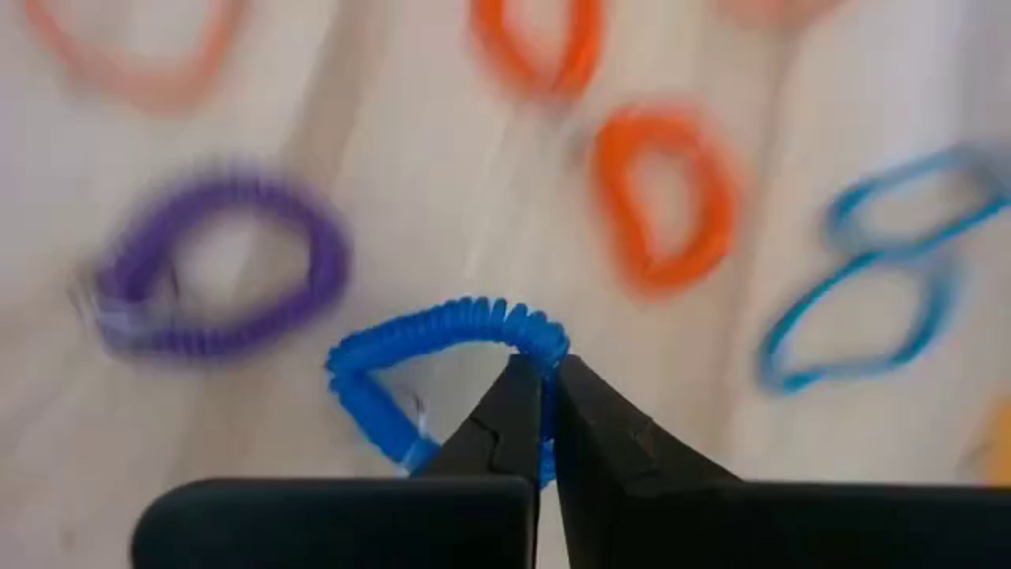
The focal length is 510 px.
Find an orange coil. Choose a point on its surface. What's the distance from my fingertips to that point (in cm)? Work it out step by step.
Where the fingertips would meet: at (552, 373), depth ≈ 10.9 cm
Orange coil: at (643, 128), depth ≈ 15.4 cm
Ahead = object depth − fingertip depth = 15.4 − 10.9 = 4.5 cm
Right of the fingertips ≈ 3.2 cm
Down from the fingertips ≈ -6.6 cm
Distance = √(ahead² + right² + down²) = √(4.5² + 3.2² + (-6.6)²) = 8.6 cm
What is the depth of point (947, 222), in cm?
17.7
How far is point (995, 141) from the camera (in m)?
0.19
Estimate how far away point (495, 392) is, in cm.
8.4
